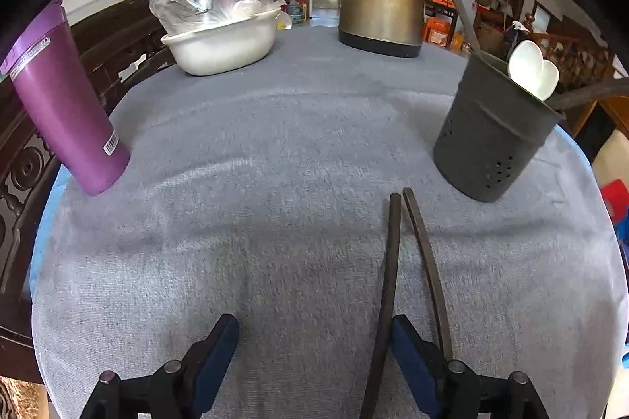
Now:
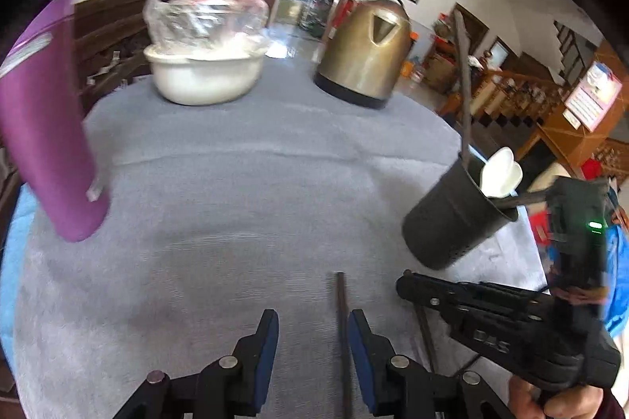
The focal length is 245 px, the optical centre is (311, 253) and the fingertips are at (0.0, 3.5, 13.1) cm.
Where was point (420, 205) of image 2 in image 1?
[446, 120]
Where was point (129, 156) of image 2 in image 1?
[151, 122]
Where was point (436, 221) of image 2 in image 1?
[470, 136]
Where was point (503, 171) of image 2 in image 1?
[535, 69]
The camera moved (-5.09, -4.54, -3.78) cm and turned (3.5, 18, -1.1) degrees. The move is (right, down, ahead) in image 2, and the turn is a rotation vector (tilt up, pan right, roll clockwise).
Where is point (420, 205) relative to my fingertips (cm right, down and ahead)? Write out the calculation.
Match in image 1: (446, 120)
Lens distortion: too large to triangulate
Depth by eye: about 22.1 cm
Right of the camera: about 10.8 cm
Down from the camera: about -4.7 cm
Offset = (right, down, depth) - fingertips = (10.8, -4.7, 22.1) - (0.0, 3.5, 13.1) = (10.8, -8.2, 9.0) cm
Would closing now pinch that exact spot? no
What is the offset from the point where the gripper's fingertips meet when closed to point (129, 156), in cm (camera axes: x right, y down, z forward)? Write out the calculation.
Match in image 1: (151, 122)
Lens distortion: too large to triangulate
Depth by eye: about 18.8 cm
Right of the camera: about -19.0 cm
Down from the camera: about -10.2 cm
Offset = (right, down, depth) - fingertips = (-19.0, -10.2, 18.8) - (0.0, 3.5, 13.1) = (-19.0, -13.7, 5.7) cm
Would closing now pinch that exact spot? no
